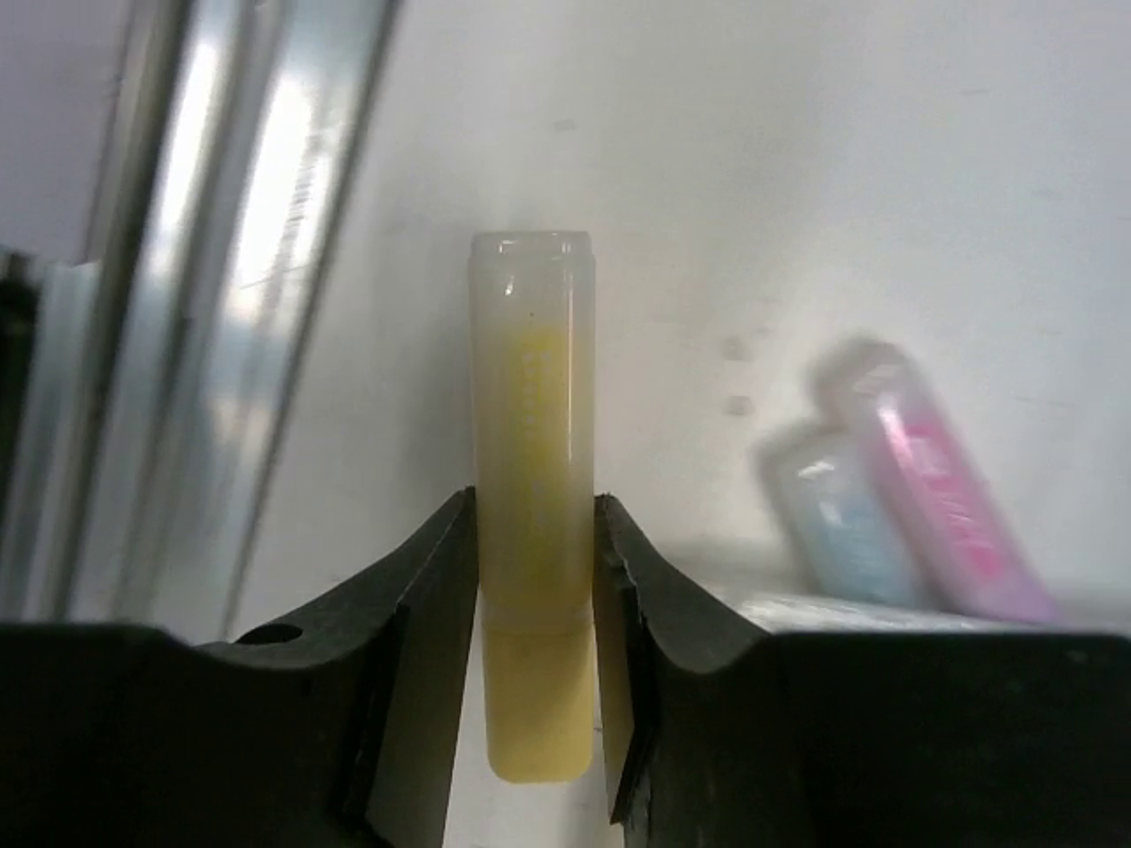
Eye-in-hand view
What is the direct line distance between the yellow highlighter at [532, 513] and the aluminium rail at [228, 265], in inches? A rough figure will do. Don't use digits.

four inches

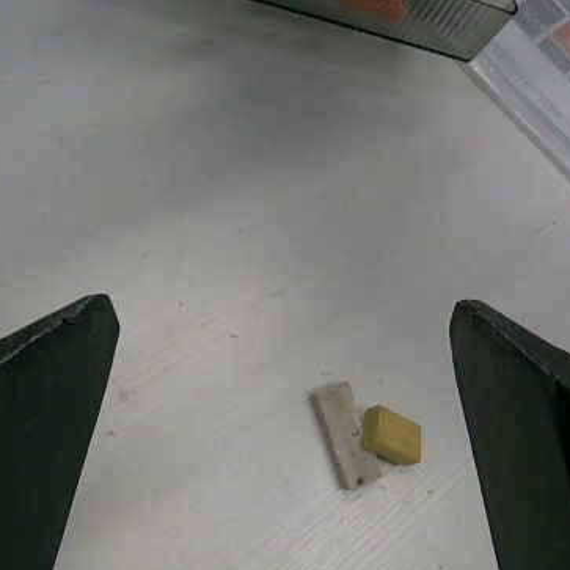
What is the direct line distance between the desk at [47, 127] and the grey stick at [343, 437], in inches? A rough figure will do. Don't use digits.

ten inches

